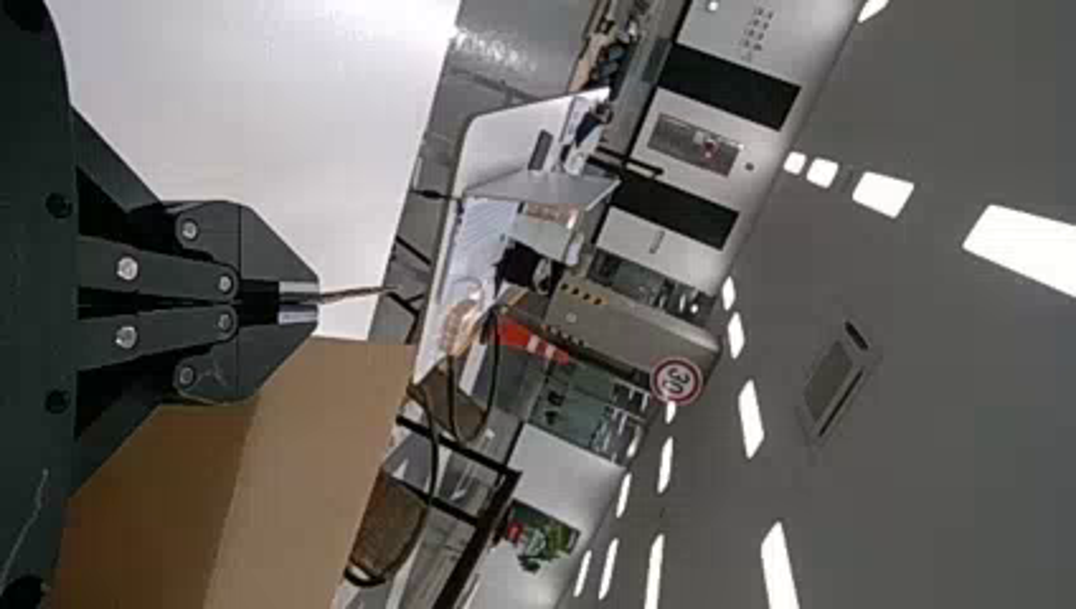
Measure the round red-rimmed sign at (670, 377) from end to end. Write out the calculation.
Physical size ≈ 48.1 cm
Edge pixels: (653, 372), (701, 388)
Size in pixels = sqrt((701 - 653)^2 + (388 - 372)^2) = 51 px
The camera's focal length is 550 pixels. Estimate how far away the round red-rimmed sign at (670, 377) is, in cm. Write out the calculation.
Distance = focal length * physical size / size in pixels = 550 * 48.1 / 51 = 518.7 cm
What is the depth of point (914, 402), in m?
2.934
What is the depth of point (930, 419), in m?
2.747
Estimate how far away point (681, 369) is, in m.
5.214
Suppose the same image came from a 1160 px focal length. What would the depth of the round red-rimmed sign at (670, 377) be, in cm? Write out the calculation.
Distance = focal length * physical size / size in pixels = 1160 * 48.1 / 51 = 1094.0 cm
